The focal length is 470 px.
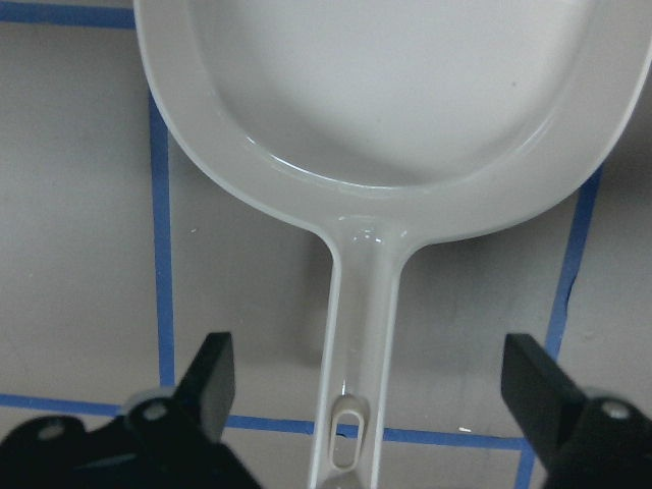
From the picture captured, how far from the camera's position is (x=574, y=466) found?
93 millimetres

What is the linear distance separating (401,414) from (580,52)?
21.9 cm

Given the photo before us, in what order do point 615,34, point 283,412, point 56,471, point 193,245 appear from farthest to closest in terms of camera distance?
point 283,412, point 193,245, point 615,34, point 56,471

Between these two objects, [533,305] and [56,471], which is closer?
[56,471]

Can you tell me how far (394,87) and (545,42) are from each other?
73mm

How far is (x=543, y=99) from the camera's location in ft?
0.75

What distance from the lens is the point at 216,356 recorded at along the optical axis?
0.13 metres

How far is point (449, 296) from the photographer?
10.78 inches

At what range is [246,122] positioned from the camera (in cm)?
23.9

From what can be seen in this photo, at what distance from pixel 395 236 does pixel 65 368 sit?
0.22 meters

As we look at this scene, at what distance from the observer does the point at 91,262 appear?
0.907 ft

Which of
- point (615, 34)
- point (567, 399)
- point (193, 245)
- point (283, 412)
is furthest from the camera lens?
point (283, 412)

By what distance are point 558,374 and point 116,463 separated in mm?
102

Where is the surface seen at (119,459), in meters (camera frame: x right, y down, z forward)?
(-0.039, 0.040, 0.087)

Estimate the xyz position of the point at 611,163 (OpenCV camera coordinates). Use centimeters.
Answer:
(15.3, -4.3, 25.5)

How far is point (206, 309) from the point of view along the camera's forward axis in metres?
0.28

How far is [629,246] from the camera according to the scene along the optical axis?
26.4 centimetres

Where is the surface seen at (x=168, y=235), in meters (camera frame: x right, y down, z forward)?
(-0.093, -0.004, 0.271)

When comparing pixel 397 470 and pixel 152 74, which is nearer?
pixel 152 74

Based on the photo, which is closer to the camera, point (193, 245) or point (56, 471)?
point (56, 471)

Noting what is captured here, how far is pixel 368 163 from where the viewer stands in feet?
0.80

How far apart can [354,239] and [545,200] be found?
9.3 cm

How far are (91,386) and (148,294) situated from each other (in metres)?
0.07
